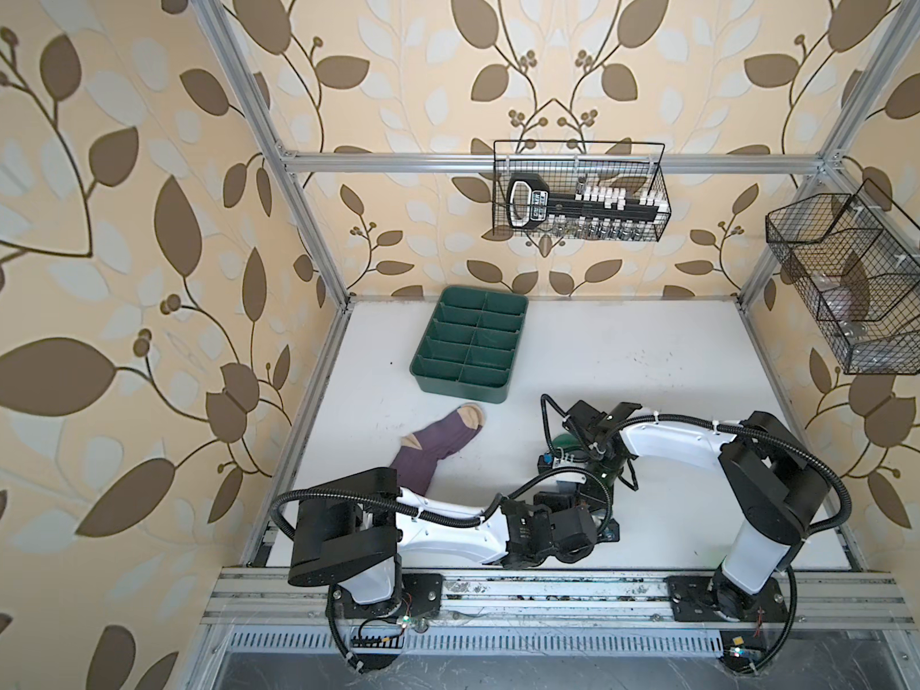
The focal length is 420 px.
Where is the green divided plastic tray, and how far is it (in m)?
(468, 345), 1.038 m
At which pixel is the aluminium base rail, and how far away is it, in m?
(245, 615), 0.736 m
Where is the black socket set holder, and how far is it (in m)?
(590, 211), 0.847 m
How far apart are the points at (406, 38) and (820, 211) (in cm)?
94.0
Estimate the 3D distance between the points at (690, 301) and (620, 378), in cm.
36.6
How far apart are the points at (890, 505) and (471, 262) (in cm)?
104.7
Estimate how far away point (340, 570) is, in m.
0.419
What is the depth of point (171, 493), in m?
0.664
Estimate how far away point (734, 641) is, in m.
0.720
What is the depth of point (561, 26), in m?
0.757
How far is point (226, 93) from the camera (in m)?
0.799
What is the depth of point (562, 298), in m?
1.260
